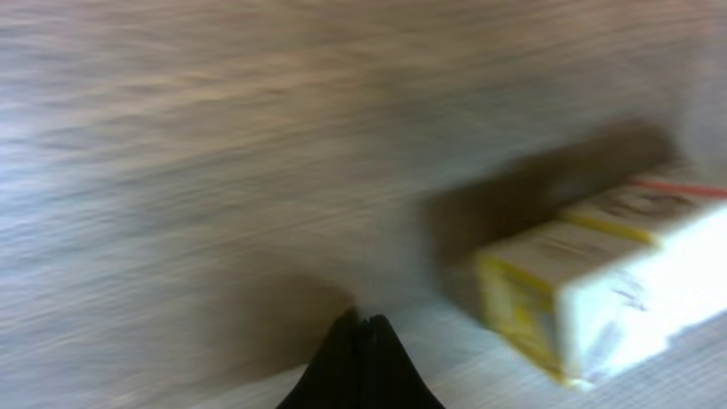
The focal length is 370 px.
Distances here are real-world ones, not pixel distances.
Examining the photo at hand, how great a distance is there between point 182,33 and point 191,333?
0.216ft

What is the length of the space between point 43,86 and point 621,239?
134 mm

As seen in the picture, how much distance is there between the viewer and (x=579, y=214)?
4.21 inches

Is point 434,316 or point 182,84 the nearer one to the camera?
point 182,84

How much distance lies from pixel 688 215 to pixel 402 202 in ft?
0.242

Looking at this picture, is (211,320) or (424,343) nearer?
(211,320)

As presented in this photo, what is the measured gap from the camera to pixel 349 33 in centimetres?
8.4

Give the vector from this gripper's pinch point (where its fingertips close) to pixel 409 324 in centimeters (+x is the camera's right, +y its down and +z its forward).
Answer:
(1.4, 0.0, 0.8)

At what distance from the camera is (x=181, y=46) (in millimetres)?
74

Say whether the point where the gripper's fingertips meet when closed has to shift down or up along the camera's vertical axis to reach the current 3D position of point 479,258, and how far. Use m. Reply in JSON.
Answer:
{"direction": "up", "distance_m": 0.018}

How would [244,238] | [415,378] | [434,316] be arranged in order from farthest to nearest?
1. [434,316]
2. [244,238]
3. [415,378]

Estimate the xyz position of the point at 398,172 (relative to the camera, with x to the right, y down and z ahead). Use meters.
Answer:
(0.009, -0.008, 0.094)

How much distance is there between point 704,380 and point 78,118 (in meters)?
0.234

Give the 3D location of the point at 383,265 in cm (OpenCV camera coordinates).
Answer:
(0.5, 1.6, 9.8)

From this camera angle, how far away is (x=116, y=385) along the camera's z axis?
0.270 feet

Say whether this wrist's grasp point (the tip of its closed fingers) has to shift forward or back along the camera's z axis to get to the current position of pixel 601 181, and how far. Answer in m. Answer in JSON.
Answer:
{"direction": "forward", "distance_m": 0.021}

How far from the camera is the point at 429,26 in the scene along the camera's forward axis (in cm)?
9.0

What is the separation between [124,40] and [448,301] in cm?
9.9

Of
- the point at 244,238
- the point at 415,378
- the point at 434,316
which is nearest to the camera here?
the point at 415,378

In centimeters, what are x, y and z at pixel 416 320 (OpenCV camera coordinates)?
(1.5, 3.3, 10.4)

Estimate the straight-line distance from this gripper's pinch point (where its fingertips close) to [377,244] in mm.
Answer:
24

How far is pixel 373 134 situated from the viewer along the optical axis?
90mm

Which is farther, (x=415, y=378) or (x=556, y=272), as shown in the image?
(x=556, y=272)

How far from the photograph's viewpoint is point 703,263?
93mm

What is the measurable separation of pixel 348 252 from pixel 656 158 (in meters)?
0.110

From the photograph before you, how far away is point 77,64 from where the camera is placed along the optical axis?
0.070m

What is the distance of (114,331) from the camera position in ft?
0.263
